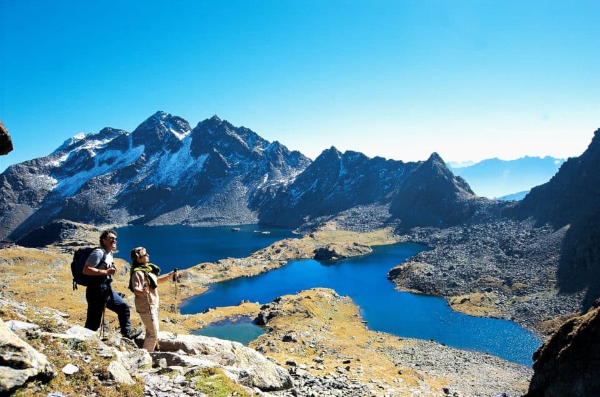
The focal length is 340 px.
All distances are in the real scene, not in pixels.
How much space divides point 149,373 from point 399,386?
3447 centimetres

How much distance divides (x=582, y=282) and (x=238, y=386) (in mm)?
93712

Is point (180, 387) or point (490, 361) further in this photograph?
point (490, 361)

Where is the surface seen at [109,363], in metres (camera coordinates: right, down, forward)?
(-5.65, 4.91, 9.96)

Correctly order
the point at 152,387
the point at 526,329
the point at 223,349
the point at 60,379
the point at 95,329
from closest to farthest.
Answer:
the point at 60,379 → the point at 152,387 → the point at 95,329 → the point at 223,349 → the point at 526,329

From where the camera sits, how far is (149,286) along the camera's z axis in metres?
13.3

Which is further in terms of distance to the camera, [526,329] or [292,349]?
[526,329]

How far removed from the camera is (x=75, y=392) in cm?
814

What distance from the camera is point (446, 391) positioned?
130ft

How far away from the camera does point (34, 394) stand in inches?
274

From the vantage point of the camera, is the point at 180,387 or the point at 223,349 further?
the point at 223,349

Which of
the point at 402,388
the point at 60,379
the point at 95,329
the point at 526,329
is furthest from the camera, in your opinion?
the point at 526,329

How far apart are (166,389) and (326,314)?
69.0 metres

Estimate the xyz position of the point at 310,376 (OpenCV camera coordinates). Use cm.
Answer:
(83, 1345, 2536)

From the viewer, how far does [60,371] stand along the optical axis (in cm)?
846

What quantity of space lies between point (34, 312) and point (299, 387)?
1399 cm

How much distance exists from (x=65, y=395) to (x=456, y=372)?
52.9 m

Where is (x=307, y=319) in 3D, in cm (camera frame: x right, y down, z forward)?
(146, 2468, 6806)

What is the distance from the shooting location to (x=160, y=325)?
53.1 meters

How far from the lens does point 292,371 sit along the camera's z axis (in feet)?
81.1

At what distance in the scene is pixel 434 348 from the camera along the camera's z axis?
2271 inches

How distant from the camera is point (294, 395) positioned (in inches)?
666

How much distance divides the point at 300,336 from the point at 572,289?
65567 millimetres
